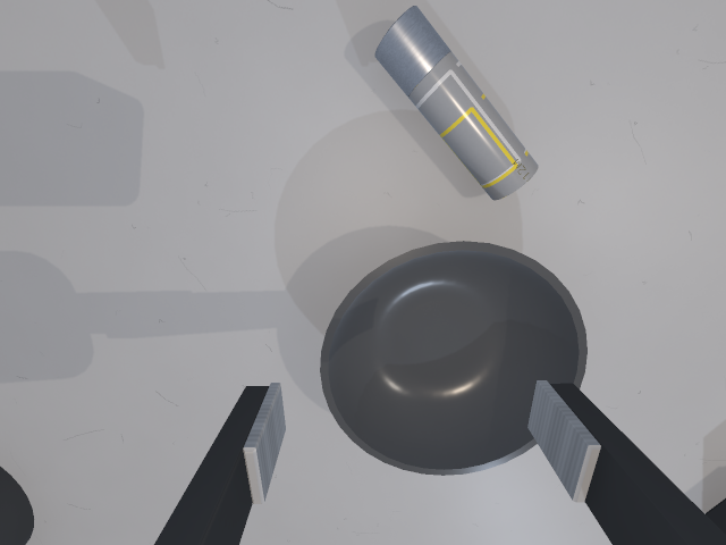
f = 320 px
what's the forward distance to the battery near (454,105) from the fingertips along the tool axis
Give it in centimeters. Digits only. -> 4.9
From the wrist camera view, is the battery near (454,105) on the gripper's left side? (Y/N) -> N.
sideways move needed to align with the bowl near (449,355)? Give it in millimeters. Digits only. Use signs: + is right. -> +27
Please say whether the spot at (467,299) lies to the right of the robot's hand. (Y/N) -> Y.
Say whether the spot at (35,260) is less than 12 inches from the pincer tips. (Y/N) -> Y.
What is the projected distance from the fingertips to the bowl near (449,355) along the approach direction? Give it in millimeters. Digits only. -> 57
